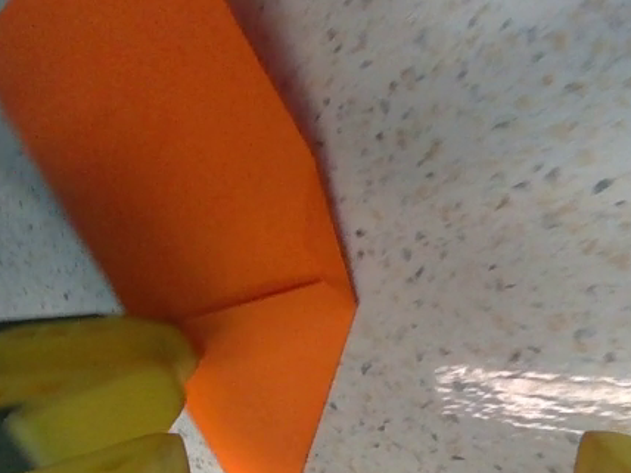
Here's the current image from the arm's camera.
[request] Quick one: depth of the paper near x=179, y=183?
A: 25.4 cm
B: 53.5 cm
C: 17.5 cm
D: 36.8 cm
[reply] C: 17.5 cm
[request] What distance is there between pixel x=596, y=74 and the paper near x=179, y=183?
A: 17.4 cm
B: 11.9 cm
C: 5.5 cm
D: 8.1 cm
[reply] B: 11.9 cm
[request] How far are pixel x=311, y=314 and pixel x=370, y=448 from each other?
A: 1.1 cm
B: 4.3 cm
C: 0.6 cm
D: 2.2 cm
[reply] B: 4.3 cm
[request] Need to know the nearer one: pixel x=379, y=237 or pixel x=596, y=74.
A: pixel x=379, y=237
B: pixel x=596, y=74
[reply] B: pixel x=596, y=74
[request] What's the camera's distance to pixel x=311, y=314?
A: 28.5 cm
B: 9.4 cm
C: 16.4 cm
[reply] C: 16.4 cm
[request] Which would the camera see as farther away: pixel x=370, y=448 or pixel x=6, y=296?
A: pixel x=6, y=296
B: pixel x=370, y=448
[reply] A: pixel x=6, y=296
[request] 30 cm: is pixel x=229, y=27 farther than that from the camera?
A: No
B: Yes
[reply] A: No
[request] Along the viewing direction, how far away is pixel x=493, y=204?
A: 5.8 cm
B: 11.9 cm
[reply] B: 11.9 cm
